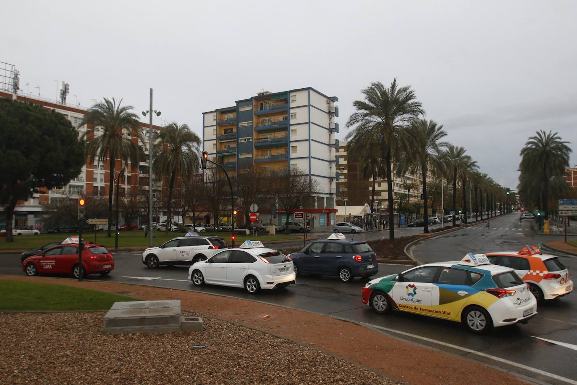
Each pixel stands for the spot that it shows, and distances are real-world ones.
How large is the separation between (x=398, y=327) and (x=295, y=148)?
6650cm

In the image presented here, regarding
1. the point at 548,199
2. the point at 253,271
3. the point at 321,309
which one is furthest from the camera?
the point at 548,199

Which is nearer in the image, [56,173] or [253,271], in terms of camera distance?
[253,271]

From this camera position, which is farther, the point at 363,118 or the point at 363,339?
the point at 363,118

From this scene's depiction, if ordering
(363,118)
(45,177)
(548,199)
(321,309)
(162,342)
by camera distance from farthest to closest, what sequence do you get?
(548,199) → (45,177) → (363,118) → (321,309) → (162,342)

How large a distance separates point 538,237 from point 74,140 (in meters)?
44.5

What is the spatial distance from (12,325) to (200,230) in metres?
50.6

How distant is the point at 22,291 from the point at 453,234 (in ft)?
135

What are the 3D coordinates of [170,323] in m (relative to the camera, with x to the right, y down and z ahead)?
(-2.07, 2.29, 7.10)

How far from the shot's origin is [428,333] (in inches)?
324

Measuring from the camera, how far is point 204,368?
5.39 meters

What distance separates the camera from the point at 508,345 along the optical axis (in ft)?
24.6

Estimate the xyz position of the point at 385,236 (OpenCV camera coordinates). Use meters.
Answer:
(10.20, 4.65, 42.59)

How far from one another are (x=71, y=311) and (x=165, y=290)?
4018 mm

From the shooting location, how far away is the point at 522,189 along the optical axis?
59.7m

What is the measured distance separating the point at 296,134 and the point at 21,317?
6824 centimetres

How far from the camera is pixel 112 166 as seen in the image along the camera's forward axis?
39312 mm

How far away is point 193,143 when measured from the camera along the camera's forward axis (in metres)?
46.8

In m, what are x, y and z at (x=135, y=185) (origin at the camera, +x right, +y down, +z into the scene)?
(-25.22, -1.14, 67.06)

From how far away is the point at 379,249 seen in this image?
2434 centimetres

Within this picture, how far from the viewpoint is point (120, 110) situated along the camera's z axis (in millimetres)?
37781

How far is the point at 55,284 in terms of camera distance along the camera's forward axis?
11711 mm

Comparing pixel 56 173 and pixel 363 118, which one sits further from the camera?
pixel 56 173
